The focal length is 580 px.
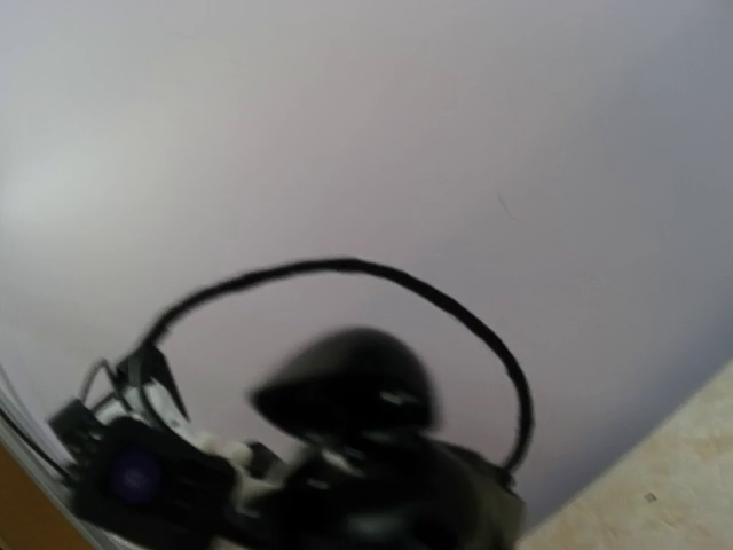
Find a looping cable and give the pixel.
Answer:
(458, 309)

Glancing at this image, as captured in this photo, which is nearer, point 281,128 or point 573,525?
point 573,525

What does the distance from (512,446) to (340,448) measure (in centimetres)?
59.4

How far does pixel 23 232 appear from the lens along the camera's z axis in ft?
2.104

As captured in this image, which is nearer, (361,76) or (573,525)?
(573,525)

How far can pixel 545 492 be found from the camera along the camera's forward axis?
641 mm

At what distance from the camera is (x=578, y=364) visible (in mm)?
629

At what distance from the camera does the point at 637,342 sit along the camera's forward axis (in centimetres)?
62.5

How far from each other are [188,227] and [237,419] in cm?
22.4

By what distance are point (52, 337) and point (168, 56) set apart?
0.357 m

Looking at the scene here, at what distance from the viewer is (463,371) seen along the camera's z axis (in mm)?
634

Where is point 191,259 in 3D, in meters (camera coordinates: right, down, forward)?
(-0.188, -0.018, 0.636)

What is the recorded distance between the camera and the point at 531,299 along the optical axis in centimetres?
62.6

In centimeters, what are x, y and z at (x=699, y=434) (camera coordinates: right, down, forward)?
(33.3, 15.7, 51.7)

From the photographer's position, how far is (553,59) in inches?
23.86

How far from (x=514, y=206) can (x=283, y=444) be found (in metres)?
0.370

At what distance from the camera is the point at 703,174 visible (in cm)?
60.8
